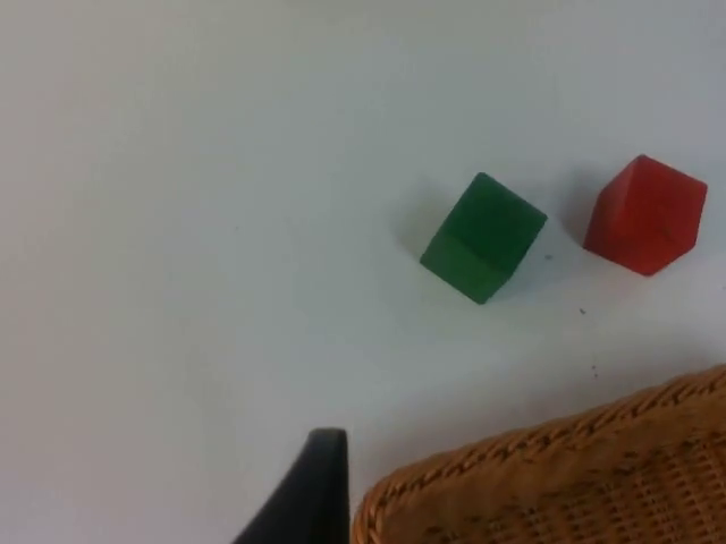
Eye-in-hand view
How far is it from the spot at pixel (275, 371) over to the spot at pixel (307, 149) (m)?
0.150
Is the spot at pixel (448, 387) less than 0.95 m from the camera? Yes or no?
Yes.
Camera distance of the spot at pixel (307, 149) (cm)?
45.1
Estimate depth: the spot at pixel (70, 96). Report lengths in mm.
433
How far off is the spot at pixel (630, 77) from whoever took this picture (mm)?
530
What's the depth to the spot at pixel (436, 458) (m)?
0.326
